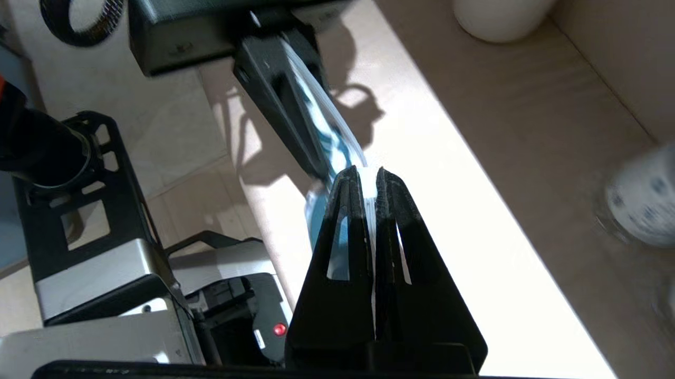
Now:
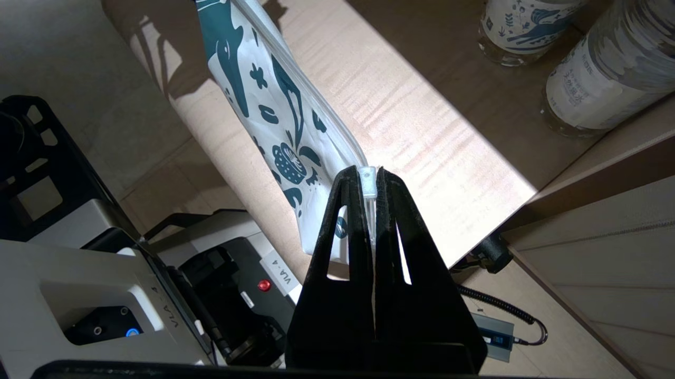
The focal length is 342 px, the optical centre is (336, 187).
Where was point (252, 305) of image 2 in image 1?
[263, 346]
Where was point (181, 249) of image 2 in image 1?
[205, 271]
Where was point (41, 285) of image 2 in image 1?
out of view
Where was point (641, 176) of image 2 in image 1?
out of view
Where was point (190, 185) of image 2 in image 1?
[227, 196]
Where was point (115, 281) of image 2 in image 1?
[141, 350]
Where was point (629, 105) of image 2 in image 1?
out of view
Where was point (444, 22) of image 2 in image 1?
[554, 169]
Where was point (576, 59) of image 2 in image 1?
out of view
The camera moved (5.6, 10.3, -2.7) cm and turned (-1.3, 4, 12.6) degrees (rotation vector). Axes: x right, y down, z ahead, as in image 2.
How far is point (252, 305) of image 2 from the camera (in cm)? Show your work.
Match in image 1: (263, 346)
Lens distortion: small
Without the rotation = (263, 346) rotated by (1.3, -4, -12.6) degrees = (275, 354)
Parallax in y = 354 - 305 = 49 px
Pixels from centre = 354 - 187 = 167 px
Depth = (focal length * move down - pixels from centre * move ahead) / parallax = (342 * 10.3 - 167 * (-2.7)) / 49 = (3522.6 - (-450.9)) / 49 = 3973.5 / 49 = 81.1 cm
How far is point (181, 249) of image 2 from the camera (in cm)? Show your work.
Match in image 1: (205, 271)
Lens distortion: small
Without the rotation = (205, 271) rotated by (1.3, -4, -12.6) degrees = (199, 295)
Parallax in y = 295 - 249 = 46 px
Pixels from centre = 295 - 187 = 108 px
Depth = (focal length * move down - pixels from centre * move ahead) / parallax = (342 * 10.3 - 108 * (-2.7)) / 46 = (3522.6 - (-291.6)) / 46 = 3814.2 / 46 = 82.9 cm
